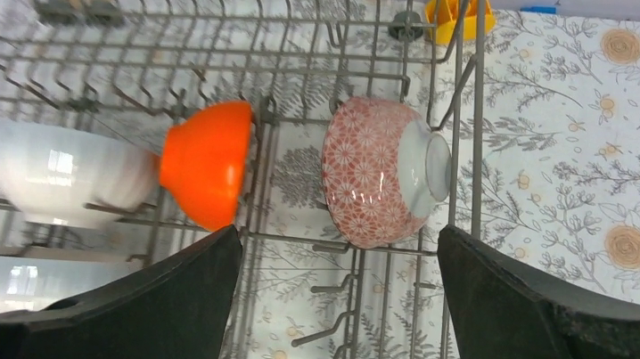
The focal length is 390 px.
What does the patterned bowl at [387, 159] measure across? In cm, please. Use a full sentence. The patterned bowl at [387, 159] is approximately 8.9 centimetres in width.
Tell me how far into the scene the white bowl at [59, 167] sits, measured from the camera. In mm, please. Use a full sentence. The range from the camera to the white bowl at [59, 167] is 257 millimetres.
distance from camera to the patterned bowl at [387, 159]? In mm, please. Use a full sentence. The patterned bowl at [387, 159] is at a depth of 245 millimetres.
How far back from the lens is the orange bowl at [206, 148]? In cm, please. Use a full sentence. In this image, the depth of the orange bowl at [206, 148] is roughly 27.6 centimetres.
